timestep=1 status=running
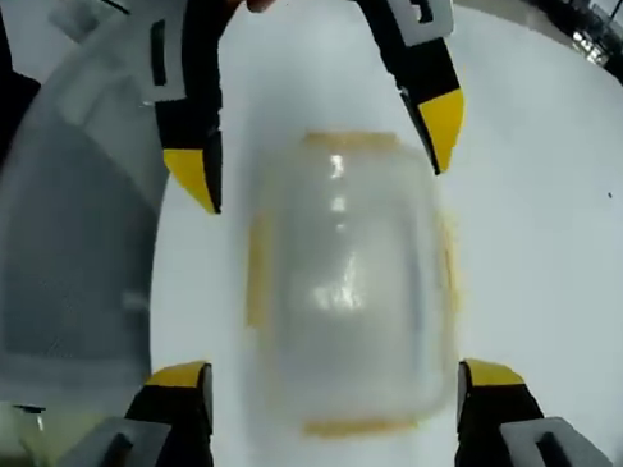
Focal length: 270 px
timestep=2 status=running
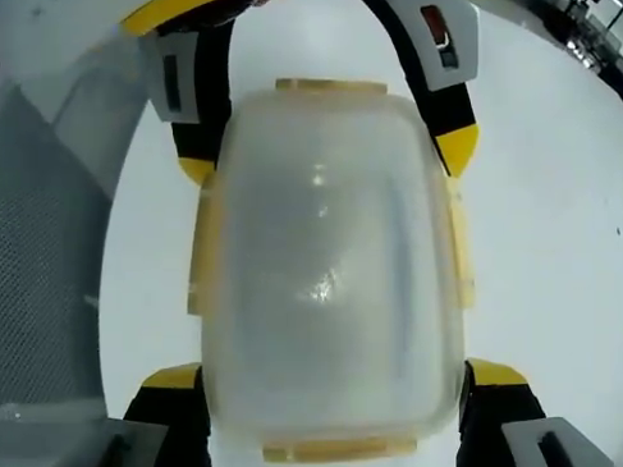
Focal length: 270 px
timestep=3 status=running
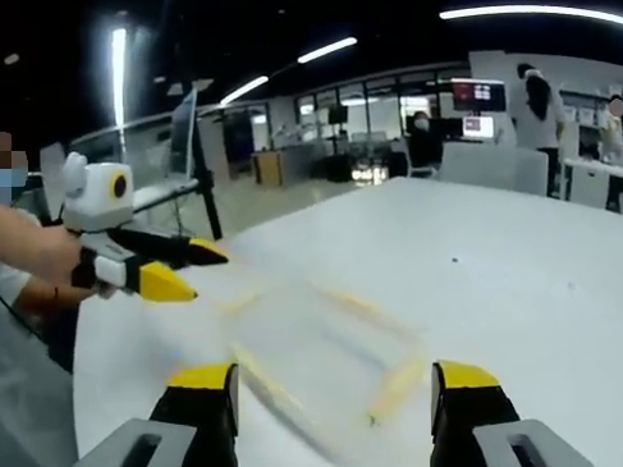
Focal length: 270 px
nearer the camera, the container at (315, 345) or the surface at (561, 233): The container at (315, 345).
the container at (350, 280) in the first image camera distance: 8.3 inches.
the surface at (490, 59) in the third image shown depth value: 133.3 inches.
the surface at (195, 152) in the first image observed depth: 4.3 inches.
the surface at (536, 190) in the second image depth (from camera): 7.9 inches.
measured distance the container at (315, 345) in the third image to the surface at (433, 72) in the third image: 229.3 inches.
